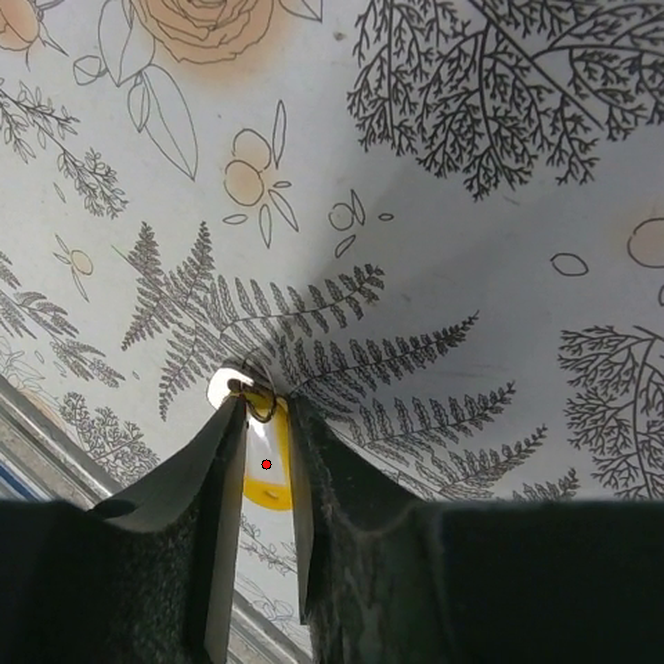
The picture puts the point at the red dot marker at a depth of 7 in.
